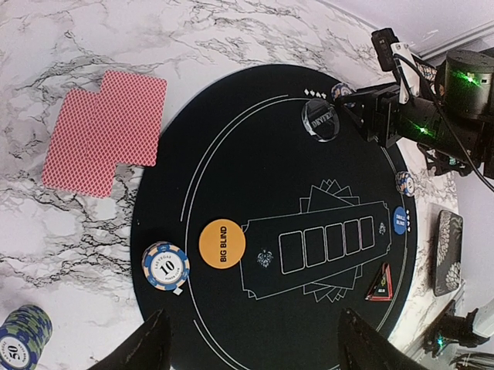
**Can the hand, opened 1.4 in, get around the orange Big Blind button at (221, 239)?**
no

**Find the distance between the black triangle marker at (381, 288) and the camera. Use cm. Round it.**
36

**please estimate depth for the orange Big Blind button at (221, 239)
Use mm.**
250

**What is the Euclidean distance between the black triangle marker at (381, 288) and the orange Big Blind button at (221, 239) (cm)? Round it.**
28

